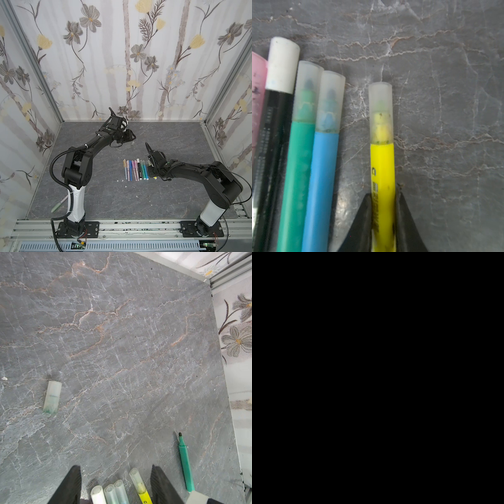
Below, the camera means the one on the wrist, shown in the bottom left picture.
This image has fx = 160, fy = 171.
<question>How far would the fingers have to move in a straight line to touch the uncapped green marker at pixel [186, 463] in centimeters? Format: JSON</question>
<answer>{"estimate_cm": 29.6}</answer>
